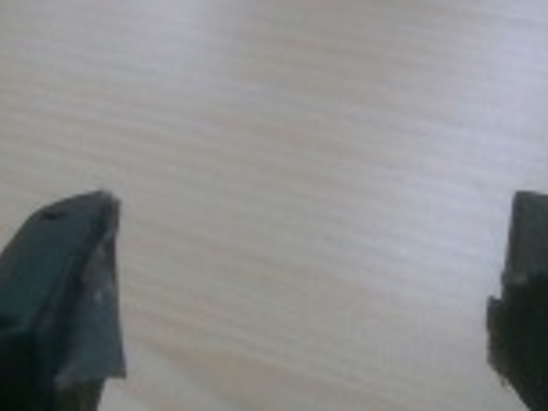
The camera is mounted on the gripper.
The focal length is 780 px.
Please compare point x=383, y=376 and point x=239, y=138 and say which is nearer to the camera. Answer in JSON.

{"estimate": "point x=383, y=376"}

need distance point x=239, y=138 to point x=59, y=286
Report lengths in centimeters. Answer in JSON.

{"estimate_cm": 18.0}

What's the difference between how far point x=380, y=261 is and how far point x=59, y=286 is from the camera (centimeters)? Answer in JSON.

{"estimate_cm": 12.6}

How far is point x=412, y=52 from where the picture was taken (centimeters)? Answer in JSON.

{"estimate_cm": 30.4}

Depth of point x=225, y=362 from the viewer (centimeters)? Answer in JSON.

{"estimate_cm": 17.4}

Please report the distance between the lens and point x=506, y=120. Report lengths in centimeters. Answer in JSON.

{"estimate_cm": 26.1}

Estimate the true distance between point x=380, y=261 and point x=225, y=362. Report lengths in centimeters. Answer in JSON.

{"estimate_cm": 5.1}

